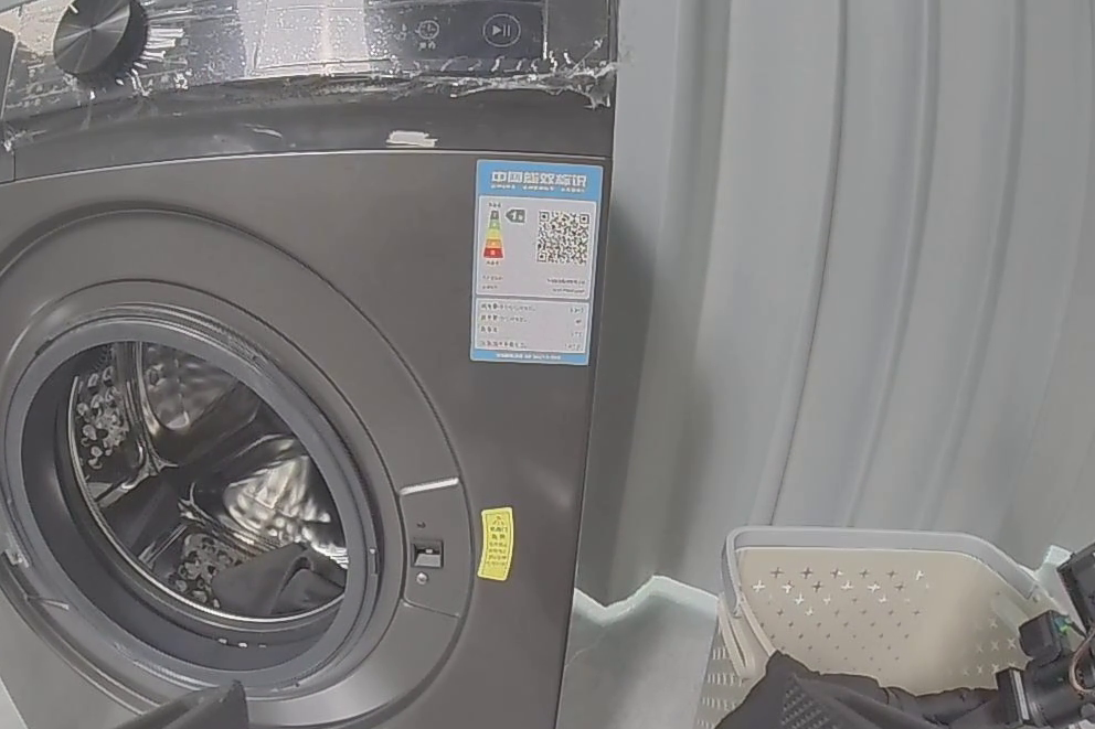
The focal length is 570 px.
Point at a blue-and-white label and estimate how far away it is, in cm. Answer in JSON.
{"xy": [537, 212], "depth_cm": 29.4}
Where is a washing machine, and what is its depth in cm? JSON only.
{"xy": [234, 247], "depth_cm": 31.2}
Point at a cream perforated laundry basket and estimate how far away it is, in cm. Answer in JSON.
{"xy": [918, 612], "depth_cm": 62.4}
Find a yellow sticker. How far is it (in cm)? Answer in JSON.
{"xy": [499, 536], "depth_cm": 36.0}
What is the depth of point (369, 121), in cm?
27.8
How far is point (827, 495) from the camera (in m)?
0.949
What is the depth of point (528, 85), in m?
0.264
